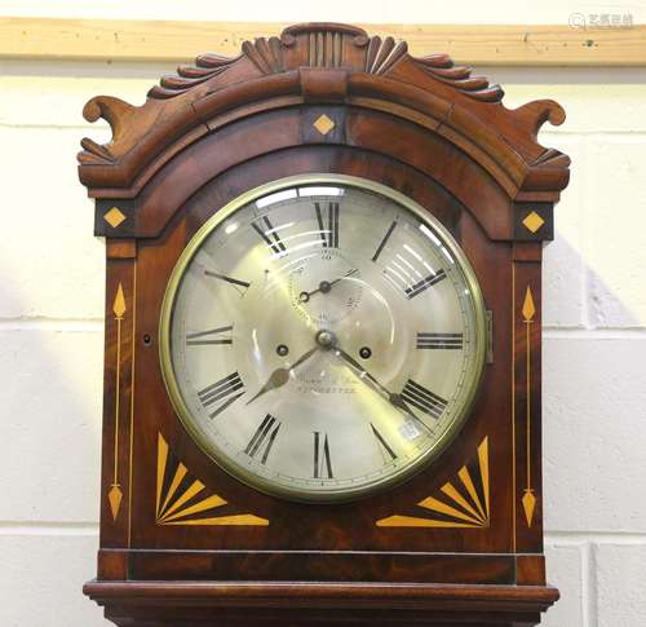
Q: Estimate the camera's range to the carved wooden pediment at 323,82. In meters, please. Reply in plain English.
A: The depth of the carved wooden pediment at 323,82 is 1.59 m.
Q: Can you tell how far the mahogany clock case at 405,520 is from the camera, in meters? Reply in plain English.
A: Along the camera's viewing axis, the mahogany clock case at 405,520 is 1.57 m out.
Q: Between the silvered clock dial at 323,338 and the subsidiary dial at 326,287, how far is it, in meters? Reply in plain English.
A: The distance from the subsidiary dial at 326,287 to the silvered clock dial at 323,338 is 0.05 m.
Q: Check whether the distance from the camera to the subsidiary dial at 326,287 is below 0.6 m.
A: nope
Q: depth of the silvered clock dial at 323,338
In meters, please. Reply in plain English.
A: Looking through the camera, the silvered clock dial at 323,338 is about 1.58 m away.
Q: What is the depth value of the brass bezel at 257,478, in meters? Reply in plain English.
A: The depth at the brass bezel at 257,478 is 1.56 m.
